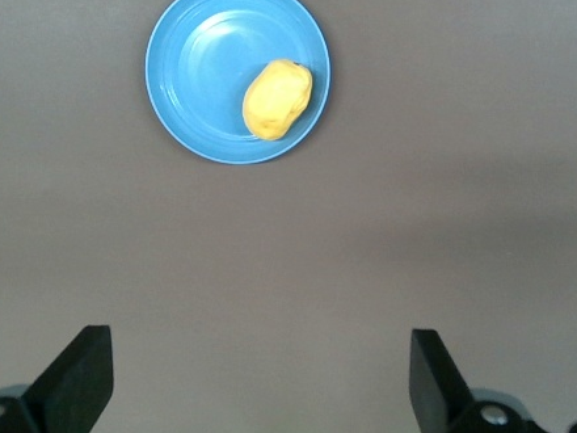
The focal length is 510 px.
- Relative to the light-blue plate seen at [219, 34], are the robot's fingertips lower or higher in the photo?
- Lower.
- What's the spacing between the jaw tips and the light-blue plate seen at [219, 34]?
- Approximately 443 millimeters.
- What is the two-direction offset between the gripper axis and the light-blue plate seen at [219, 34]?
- Left 73 millimeters; up 144 millimeters.
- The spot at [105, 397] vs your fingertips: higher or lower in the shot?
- Lower.
